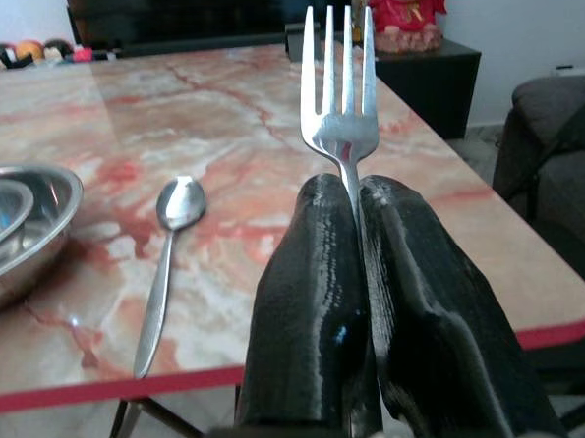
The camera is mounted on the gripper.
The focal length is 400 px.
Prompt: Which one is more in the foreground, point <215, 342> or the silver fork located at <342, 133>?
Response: The silver fork located at <342, 133>.

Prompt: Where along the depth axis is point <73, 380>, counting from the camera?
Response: 7.7 inches.

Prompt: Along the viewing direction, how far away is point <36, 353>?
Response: 8.4 inches.

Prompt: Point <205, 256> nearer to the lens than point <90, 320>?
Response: No.

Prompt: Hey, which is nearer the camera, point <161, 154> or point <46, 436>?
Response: Point <161, 154>.

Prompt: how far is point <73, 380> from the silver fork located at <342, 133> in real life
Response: 7.1 inches.

